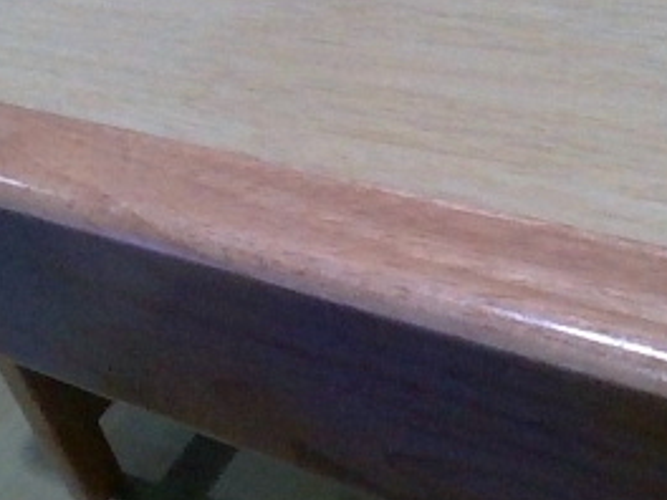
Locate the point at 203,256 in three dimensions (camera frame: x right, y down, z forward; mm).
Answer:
(-17, 1, 132)

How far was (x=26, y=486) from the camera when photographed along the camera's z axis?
948mm

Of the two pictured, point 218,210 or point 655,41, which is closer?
point 218,210

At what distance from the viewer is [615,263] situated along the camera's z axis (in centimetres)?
11.8

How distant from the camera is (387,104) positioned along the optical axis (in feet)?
0.594

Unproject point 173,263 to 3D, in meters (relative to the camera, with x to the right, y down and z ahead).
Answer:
(-0.022, 0.002, 0.135)

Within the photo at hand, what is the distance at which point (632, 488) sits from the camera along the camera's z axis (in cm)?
11.6

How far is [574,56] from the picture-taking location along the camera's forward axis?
0.605ft

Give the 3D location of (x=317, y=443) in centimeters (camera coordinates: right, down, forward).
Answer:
(-0.2, 2.8, 14.5)

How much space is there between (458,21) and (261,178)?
0.250ft

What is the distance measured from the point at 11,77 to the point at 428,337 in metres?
0.127

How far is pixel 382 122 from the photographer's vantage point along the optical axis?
6.97 inches

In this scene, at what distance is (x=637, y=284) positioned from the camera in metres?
0.115

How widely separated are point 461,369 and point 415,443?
0.060ft

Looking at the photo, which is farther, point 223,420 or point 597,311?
point 223,420

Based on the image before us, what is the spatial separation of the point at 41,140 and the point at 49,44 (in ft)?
0.218

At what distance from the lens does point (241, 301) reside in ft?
0.435

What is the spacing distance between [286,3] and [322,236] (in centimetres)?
10.0

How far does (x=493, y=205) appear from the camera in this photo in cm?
15.6

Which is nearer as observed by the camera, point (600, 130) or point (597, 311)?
point (597, 311)

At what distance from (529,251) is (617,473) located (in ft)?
0.092
